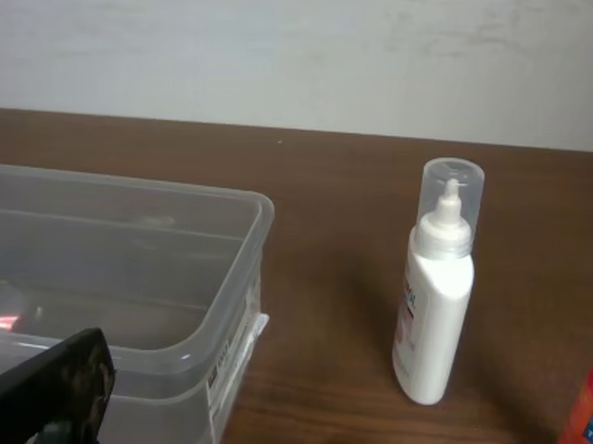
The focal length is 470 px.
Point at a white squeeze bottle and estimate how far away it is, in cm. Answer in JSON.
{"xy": [438, 268], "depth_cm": 23.6}
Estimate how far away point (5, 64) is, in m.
0.634
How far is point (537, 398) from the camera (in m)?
0.286
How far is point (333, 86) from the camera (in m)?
0.606
